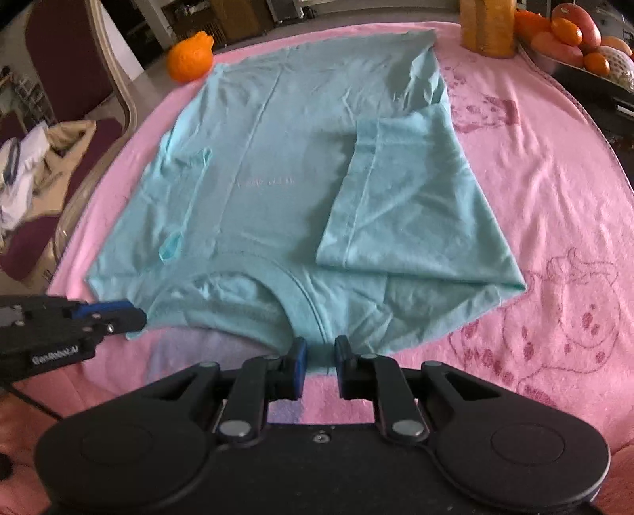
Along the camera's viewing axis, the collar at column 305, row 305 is 17.8 cm out.
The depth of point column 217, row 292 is 20.0 cm.
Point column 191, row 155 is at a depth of 29.8 cm.
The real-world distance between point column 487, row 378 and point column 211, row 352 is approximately 17.2 cm.
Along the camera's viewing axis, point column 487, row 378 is 13.8 cm out.
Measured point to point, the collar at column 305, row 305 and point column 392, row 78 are 28.3 cm apart.
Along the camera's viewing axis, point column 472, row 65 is 27.9 cm out.
